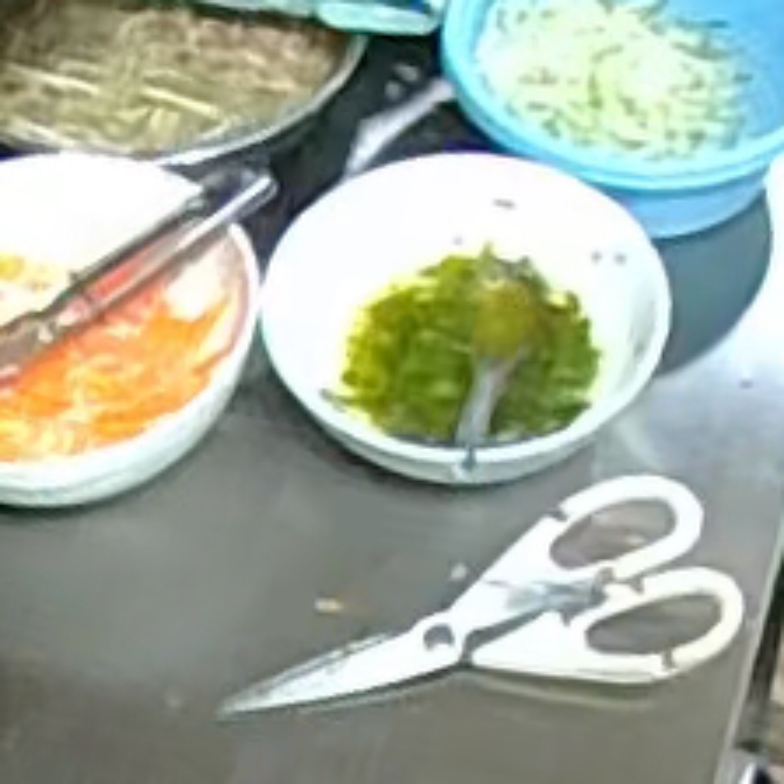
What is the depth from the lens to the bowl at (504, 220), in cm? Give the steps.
Edges: (258, 322), (672, 322)
Real size parallel to the image plane ~ 18.8 cm
Size in pixels = 672 - 258 = 414 px
Focal length ~ 1940 px
Distance = focal length * real size / size in pixels = 1940 * 18.8 / 414 = 88.1 cm
